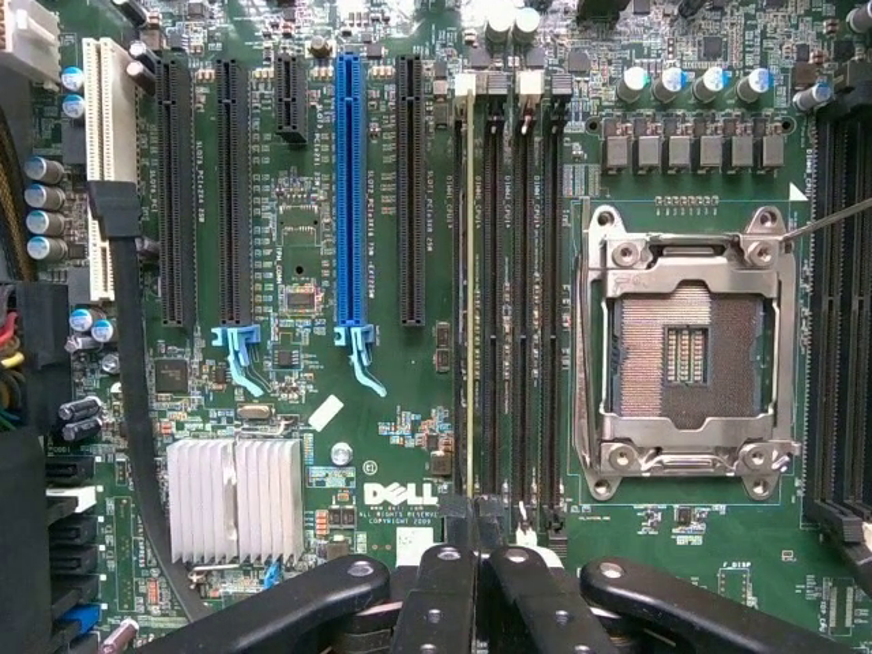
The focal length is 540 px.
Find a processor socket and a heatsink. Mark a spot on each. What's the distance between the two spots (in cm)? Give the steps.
Processor socket: pixel (686, 395), depth ≈ 18.5 cm
Heatsink: pixel (235, 489), depth ≈ 18.6 cm
Gap in the image plane ≈ 16.0 cm
Depth gap = 18.6 - 18.5 = 0.1 cm
Total distance = sqrt(gap in the image plane^2 + depth gap^2) = sqrt(16.0^2 + 0.1^2) = 16.0 cm
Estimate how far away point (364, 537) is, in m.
0.193
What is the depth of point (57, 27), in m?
0.186
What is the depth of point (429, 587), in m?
0.095
